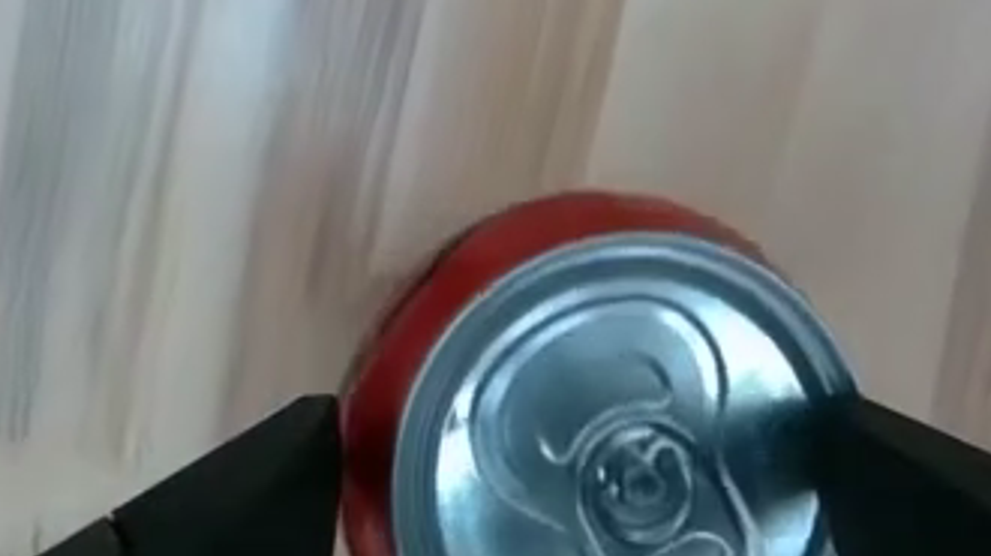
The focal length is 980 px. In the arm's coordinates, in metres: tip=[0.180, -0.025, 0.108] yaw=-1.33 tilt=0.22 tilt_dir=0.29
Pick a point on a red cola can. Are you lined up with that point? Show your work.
Red cola can: at (617, 485)
Where the gripper would land: (579, 441)
Gap right in the picture ≈ 0.003 m
Gap up in the picture ≈ -0.004 m
Picture right, in the arm's axes = (cos(yaw), sin(yaw)) = (cos(-1.33), sin(-1.33)) = (0.238, -0.971)
Picture up, in the arm's axes = (-sin(yaw), cos(yaw)) = (0.971, 0.238)
Move = gap right · picture right + gap up · picture up = 0.003 · (0.238, -0.971) + (-0.004) · (0.971, 0.238) = (-0.003, -0.004) m
Target = tip + move = (0.180, -0.025) + (-0.003, -0.004) = (0.177, -0.029) m
Distance to move = √((-0.003)² + (-0.004)²) = 0.005 m
Lined up (within 0.02 m)? 0.005 < 0.02, so yes
